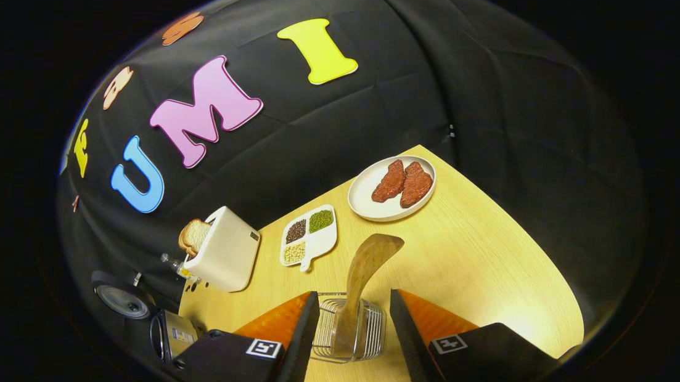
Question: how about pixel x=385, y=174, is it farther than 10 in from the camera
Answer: yes

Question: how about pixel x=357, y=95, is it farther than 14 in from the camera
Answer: yes

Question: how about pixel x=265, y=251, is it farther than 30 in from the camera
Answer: no

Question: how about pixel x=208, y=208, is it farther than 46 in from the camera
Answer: no

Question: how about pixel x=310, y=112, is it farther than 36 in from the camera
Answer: no

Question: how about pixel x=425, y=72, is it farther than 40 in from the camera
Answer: no

